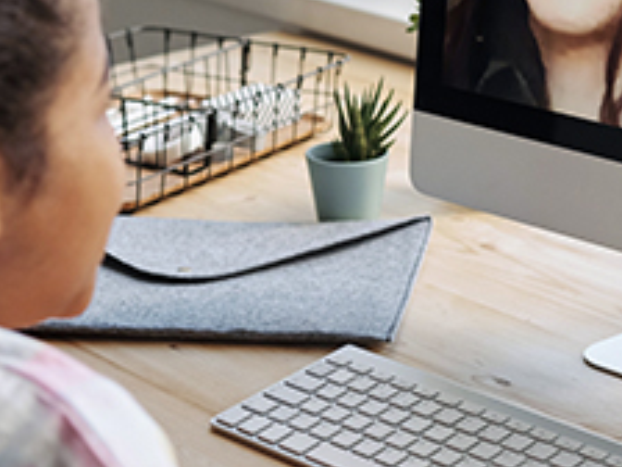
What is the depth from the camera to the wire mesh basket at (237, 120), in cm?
146.5
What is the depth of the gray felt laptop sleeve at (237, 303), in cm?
114.0
